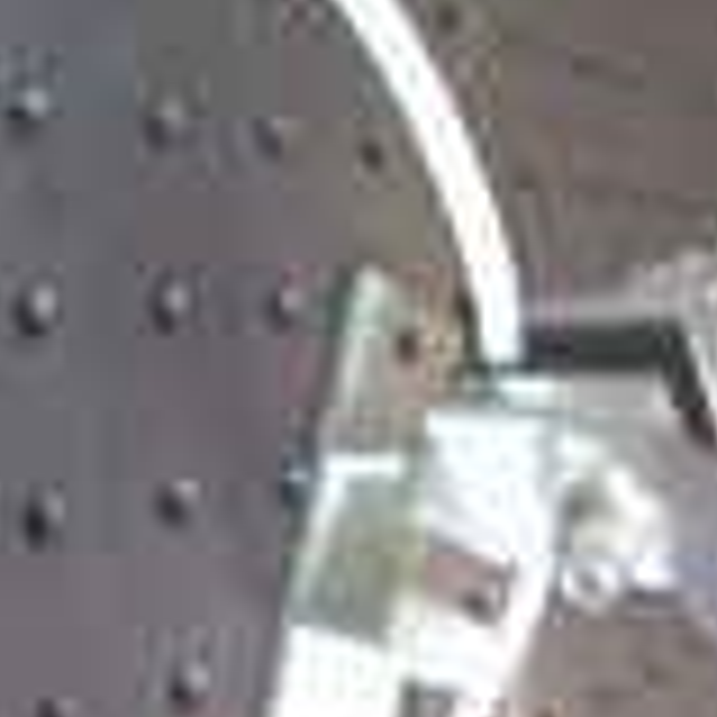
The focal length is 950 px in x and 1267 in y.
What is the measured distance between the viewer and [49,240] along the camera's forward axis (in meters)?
0.144

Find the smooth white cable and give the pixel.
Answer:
[440, 113]

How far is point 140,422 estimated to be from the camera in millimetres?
153

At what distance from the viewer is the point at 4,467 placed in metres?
0.137

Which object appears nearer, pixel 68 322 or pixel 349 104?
pixel 68 322

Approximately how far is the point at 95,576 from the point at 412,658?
0.172 ft

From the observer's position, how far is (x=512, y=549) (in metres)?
0.168

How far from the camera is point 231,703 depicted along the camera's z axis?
0.161 meters

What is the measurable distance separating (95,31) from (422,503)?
8.0cm

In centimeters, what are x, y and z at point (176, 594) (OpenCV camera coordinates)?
(-3.0, 3.0, 15.6)

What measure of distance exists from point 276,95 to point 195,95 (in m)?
0.018

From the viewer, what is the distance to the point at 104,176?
5.92 inches

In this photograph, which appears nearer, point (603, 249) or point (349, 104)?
point (349, 104)

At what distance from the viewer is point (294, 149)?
176mm

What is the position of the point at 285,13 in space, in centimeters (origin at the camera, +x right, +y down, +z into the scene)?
(-1.3, -4.9, 17.6)

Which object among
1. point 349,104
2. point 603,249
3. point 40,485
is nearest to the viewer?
point 40,485

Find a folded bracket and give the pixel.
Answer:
(385, 585)

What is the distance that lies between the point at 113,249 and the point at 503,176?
0.099 meters

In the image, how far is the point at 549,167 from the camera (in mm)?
226
